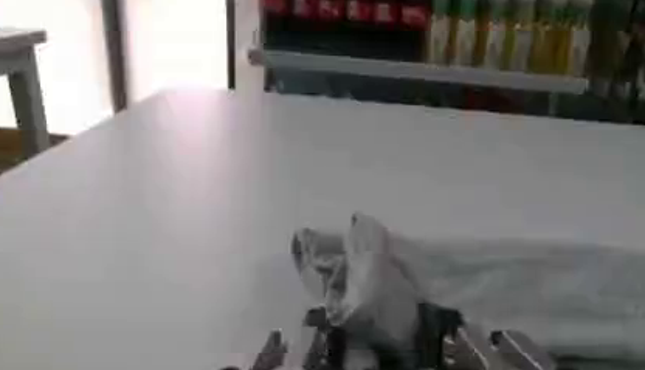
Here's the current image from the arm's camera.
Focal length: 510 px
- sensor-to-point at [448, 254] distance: 26.3 centimeters
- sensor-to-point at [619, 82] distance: 119.4 centimeters
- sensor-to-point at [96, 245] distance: 28.3 centimeters
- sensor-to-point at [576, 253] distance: 27.1 centimeters
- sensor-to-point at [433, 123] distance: 55.6 centimeters
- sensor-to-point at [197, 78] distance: 204.7 centimeters
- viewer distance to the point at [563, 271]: 25.5 centimeters
